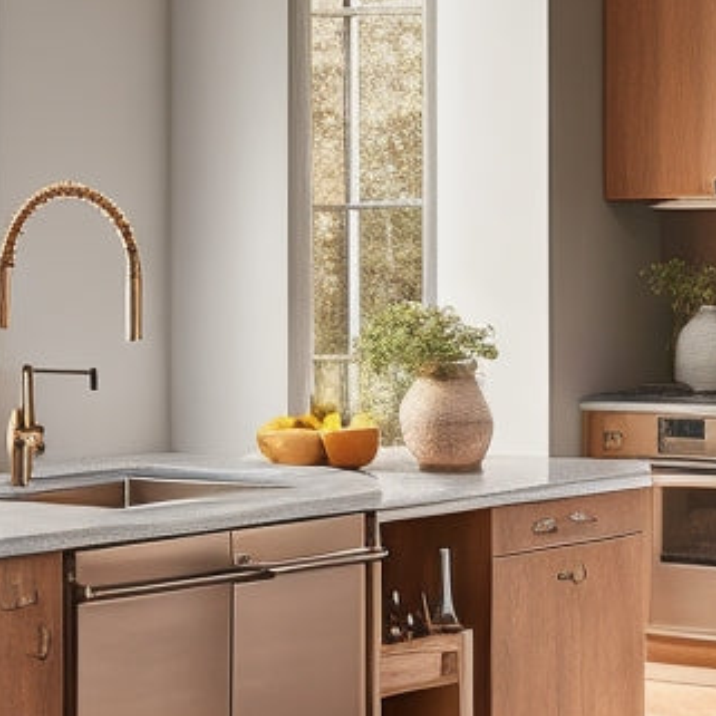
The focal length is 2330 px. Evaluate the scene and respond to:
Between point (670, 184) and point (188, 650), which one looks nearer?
point (188, 650)

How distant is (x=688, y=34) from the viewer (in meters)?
7.15

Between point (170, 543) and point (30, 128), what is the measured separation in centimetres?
283

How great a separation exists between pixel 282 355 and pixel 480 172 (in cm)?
81

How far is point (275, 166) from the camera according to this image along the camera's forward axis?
7.03 m

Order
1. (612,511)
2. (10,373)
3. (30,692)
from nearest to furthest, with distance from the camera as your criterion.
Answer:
(30,692), (612,511), (10,373)

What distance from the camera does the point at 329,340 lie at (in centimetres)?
713

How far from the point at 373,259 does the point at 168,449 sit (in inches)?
35.6

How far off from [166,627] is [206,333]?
2962 millimetres

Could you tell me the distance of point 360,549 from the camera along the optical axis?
15.6 ft

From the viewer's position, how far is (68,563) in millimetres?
4091

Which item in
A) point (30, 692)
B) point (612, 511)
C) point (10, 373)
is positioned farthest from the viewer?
point (10, 373)

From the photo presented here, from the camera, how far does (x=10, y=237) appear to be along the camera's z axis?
4.77 meters

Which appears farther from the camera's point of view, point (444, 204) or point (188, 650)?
point (444, 204)

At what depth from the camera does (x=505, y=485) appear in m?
5.15

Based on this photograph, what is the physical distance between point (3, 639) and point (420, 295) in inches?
130

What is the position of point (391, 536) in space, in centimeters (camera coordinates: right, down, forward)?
(7, 40, 527)

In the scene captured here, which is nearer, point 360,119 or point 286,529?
point 286,529

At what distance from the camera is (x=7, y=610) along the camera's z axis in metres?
3.97

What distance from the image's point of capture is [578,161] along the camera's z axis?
7.02m

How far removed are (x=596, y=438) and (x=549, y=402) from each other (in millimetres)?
275

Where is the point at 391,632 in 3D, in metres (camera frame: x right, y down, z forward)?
(0.07, 0.59, 5.01)

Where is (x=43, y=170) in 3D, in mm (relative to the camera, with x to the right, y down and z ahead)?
(-934, -557, 6874)
